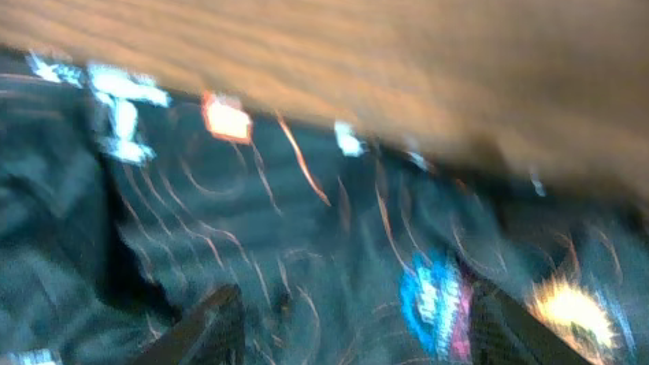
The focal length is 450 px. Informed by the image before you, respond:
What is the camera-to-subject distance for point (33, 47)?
0.301 m

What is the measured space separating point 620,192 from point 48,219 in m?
0.300

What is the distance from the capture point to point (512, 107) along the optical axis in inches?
8.17

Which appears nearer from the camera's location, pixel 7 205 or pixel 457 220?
pixel 457 220

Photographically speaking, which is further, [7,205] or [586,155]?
[7,205]

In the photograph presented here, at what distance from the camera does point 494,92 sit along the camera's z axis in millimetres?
210

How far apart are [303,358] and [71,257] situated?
0.455ft

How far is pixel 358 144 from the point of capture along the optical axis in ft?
0.751

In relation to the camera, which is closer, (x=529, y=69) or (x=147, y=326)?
(x=529, y=69)

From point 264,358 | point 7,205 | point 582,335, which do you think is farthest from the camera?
point 7,205

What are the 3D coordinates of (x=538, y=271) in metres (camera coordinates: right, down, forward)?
(0.097, 0.040, 0.197)

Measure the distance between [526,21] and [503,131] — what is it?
0.056 m

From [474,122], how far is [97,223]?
0.687ft

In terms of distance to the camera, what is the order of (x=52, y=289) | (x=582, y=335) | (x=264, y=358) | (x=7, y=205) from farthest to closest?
(x=7, y=205), (x=52, y=289), (x=264, y=358), (x=582, y=335)

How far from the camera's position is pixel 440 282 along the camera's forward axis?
0.203m

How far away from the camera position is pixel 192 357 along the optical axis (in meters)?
0.072

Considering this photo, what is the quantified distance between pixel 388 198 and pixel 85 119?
19.2 cm

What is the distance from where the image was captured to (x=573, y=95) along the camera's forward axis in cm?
20.0

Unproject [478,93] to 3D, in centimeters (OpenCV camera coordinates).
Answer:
(7.6, -4.4, 21.3)

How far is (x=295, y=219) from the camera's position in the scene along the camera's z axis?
8.88 inches

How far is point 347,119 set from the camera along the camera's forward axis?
0.232 meters

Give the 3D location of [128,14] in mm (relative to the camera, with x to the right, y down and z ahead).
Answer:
(-123, -106, 279)

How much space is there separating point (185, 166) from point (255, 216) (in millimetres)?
53
